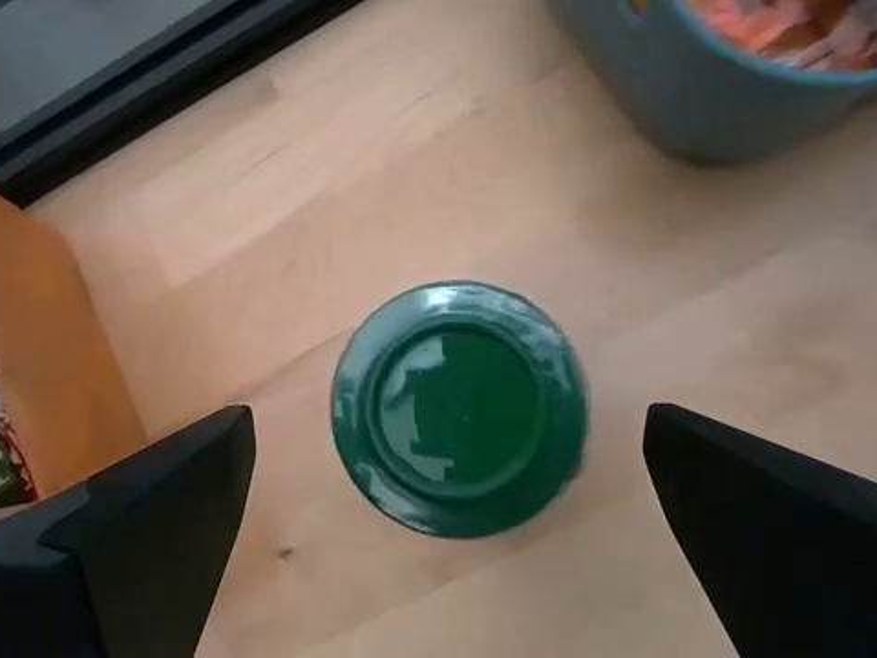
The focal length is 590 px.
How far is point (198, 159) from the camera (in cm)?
23.5
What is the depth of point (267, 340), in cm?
22.2
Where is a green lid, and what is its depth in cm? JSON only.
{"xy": [457, 406], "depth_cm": 10.1}
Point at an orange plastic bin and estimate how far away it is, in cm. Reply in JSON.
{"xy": [21, 348], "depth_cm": 18.0}
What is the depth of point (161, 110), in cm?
23.4
